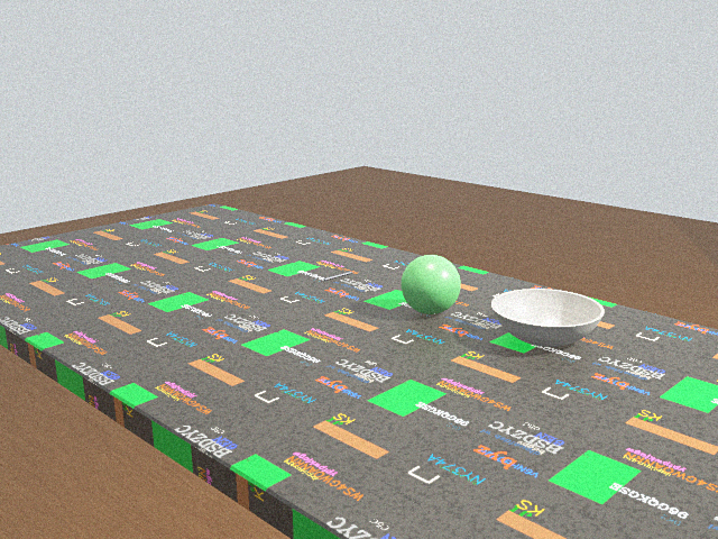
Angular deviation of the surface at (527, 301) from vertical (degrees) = 31
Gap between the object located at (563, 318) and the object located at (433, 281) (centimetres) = 4.6
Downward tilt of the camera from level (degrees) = 17
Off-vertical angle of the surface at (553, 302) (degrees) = 31
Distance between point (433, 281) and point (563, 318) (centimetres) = 14.4
